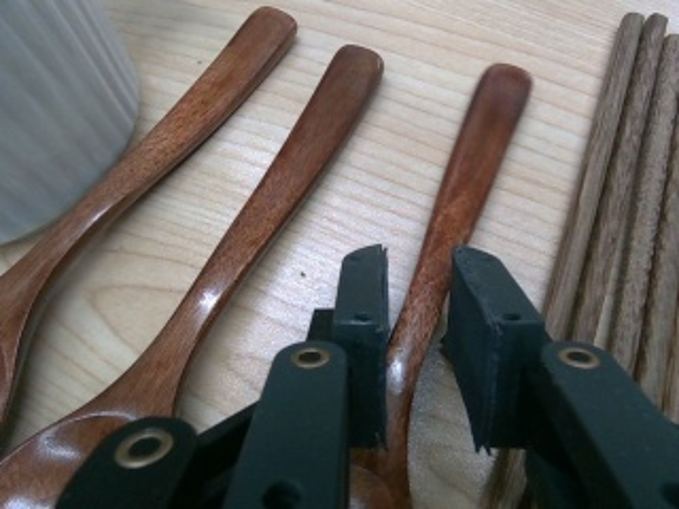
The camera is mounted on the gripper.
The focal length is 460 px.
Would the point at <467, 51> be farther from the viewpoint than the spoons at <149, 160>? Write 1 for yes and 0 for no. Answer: 1
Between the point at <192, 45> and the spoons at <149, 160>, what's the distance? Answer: Roughly 2.0 inches.
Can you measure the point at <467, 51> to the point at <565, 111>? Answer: Roughly 1.5 inches.
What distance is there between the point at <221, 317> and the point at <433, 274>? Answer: Roughly 2.1 inches.
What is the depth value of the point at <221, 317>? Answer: Roughly 4.6 inches.
